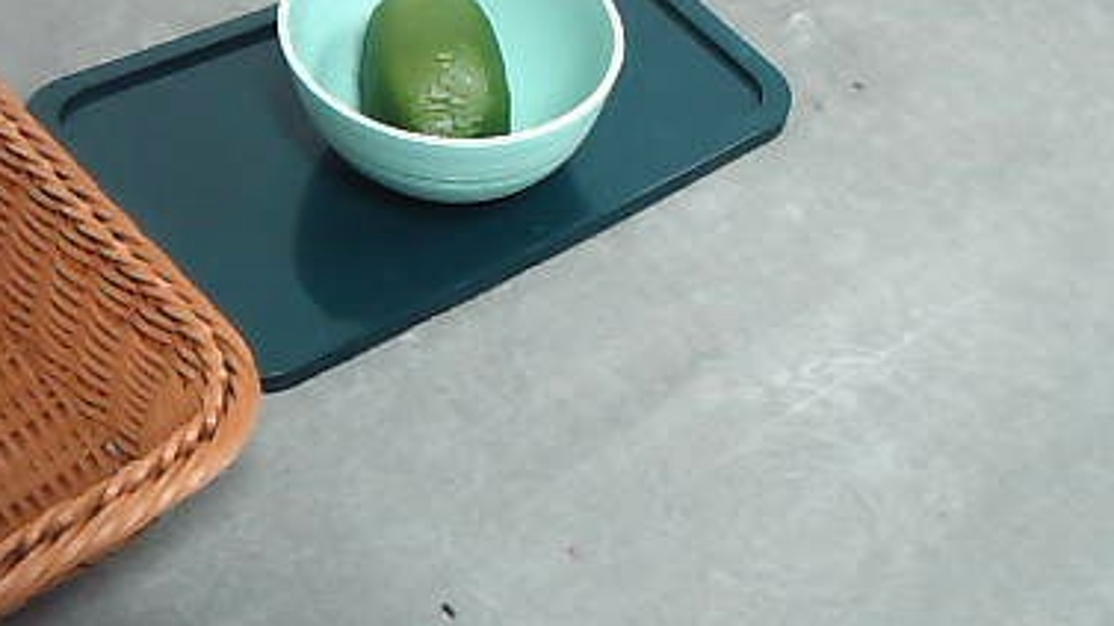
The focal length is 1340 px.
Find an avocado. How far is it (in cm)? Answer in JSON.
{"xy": [429, 51], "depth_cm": 47.6}
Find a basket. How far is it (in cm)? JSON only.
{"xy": [36, 388], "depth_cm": 41.9}
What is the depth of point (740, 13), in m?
0.592
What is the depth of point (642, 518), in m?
0.430
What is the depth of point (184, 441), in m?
0.352
